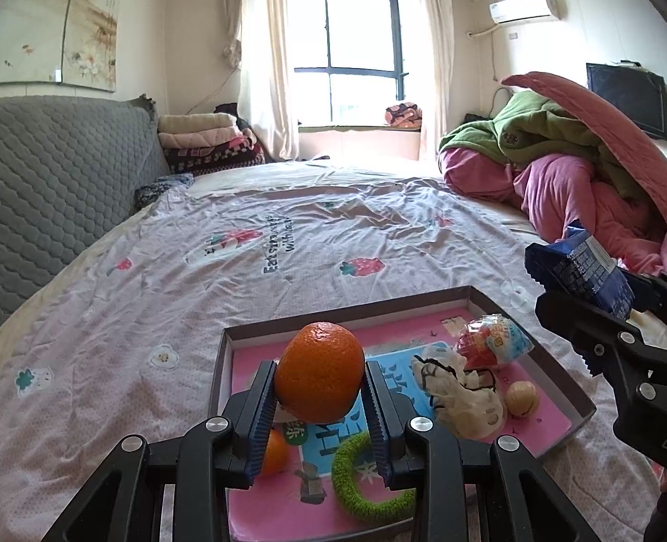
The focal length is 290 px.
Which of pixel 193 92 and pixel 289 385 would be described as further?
pixel 193 92

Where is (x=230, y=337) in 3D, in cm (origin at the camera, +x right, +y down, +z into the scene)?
(-11.0, 7.1, 29.2)

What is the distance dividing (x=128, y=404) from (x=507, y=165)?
1.058 m

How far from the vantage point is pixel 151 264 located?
0.469 metres

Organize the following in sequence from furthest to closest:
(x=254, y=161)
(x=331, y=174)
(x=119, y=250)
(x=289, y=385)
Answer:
(x=254, y=161) → (x=331, y=174) → (x=119, y=250) → (x=289, y=385)

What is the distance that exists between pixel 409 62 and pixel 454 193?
297.1 centimetres

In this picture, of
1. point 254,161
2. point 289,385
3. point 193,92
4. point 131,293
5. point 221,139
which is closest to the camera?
point 289,385

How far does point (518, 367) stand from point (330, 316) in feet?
0.689

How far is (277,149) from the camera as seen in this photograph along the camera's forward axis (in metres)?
2.335

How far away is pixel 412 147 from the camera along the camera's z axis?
283.0 centimetres

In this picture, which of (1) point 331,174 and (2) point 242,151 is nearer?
(1) point 331,174

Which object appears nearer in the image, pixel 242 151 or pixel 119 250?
pixel 119 250

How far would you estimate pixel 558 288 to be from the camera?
0.098 m

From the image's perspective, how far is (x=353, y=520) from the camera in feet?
0.447

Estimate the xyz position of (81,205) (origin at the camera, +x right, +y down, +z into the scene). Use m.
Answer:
(-0.793, -0.231, 0.653)

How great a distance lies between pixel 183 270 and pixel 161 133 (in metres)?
1.519

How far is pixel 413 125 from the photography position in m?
2.702

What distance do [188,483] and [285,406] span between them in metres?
0.052

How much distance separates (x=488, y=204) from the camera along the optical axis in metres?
0.810

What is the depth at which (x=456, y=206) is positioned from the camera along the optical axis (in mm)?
695

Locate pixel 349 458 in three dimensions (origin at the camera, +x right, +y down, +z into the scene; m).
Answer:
(0.012, 0.122, 0.162)

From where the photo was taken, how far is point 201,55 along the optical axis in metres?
1.904

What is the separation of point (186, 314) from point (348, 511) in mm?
302
